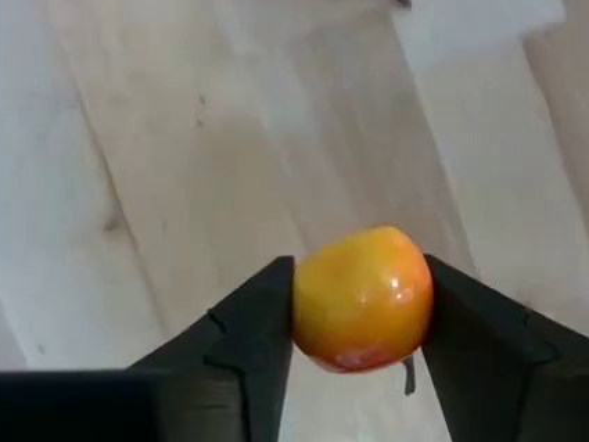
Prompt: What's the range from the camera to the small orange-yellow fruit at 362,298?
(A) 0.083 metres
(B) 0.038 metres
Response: (A)

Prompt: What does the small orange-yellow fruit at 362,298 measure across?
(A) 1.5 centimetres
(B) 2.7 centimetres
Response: (B)

